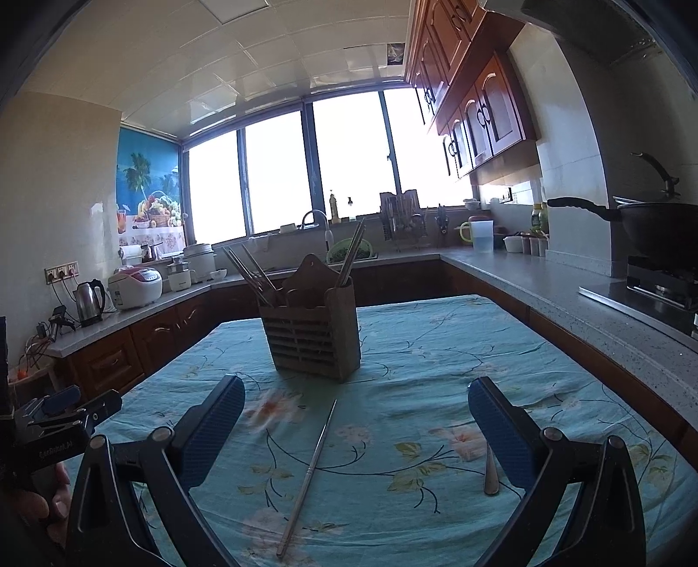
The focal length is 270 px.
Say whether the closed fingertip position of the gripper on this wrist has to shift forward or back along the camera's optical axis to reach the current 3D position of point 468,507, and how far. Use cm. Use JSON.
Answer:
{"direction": "forward", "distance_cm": 2.1}

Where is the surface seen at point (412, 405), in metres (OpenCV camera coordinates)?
(0.070, 0.130, 0.305)

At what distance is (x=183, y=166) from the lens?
2058mm

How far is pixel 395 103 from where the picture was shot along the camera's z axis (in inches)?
72.61

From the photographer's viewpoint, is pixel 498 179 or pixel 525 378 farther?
pixel 498 179

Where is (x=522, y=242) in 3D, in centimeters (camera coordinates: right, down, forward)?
(75.6, -25.3, 102.1)

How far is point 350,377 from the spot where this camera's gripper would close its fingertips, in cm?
28.1

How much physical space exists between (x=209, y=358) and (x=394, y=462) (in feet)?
1.541

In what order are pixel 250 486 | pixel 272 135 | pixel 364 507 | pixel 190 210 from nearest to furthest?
1. pixel 364 507
2. pixel 250 486
3. pixel 272 135
4. pixel 190 210

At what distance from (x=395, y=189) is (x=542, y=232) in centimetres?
140.7

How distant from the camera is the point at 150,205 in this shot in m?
1.686

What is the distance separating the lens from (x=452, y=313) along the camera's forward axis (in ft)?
1.968

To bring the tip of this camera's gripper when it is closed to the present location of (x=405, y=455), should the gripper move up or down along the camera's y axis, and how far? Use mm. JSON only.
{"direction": "down", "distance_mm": 116}

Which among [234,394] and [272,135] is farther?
[272,135]

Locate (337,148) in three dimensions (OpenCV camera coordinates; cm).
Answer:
(-14.9, -126.2, 199.5)

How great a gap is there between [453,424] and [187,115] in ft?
8.915

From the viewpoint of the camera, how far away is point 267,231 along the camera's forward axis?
2.198 metres

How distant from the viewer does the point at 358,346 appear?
1.387 feet

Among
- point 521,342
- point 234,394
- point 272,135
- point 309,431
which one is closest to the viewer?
point 234,394

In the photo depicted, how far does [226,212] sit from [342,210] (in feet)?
3.637

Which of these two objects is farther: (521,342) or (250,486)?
(521,342)

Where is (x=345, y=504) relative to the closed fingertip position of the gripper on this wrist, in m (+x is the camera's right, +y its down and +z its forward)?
(-0.009, 0.136, 0.047)

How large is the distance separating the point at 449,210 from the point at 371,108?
112.5 centimetres

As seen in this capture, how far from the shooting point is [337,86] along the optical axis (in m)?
1.786

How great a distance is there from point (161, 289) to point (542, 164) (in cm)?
190.4

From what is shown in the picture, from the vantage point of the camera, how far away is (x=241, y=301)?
5.146ft

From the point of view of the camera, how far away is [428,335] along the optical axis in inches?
20.00
